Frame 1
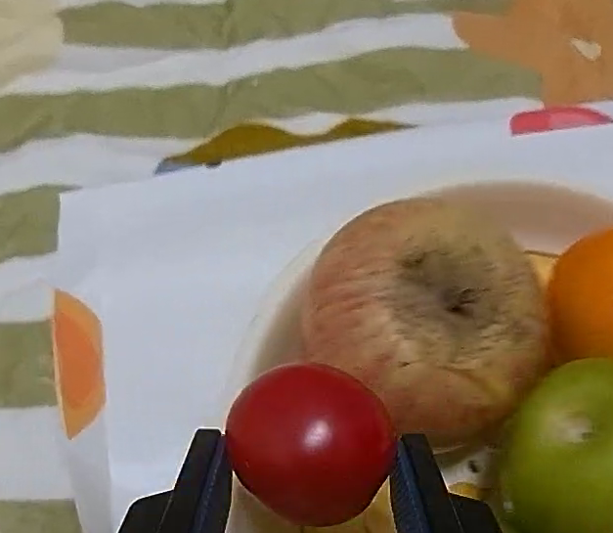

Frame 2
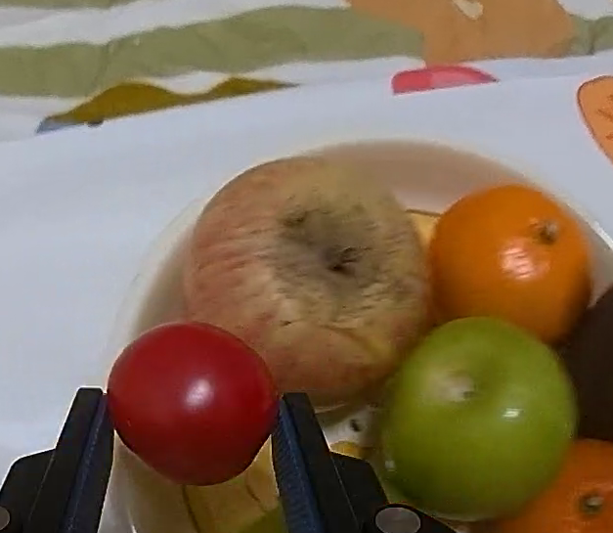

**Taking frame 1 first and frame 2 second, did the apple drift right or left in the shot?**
left

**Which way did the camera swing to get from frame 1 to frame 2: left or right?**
right

